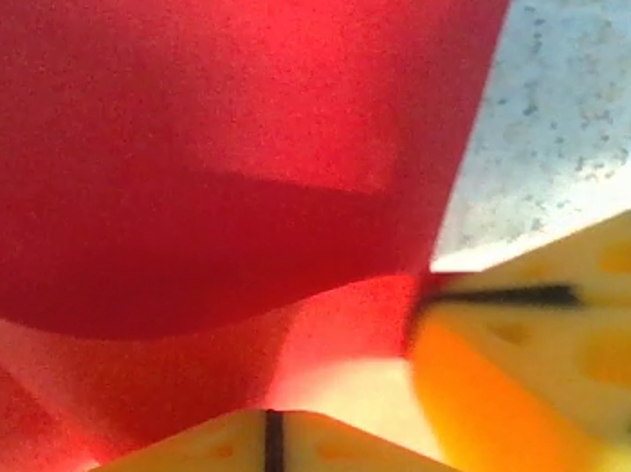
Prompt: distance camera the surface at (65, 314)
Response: Approx. 0.082 metres.

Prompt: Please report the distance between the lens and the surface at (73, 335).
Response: Approx. 0.084 metres.

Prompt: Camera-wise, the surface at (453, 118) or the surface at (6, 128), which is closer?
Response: The surface at (6, 128).

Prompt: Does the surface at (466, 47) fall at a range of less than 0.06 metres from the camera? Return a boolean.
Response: False

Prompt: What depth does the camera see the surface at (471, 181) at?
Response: Approx. 0.126 metres.

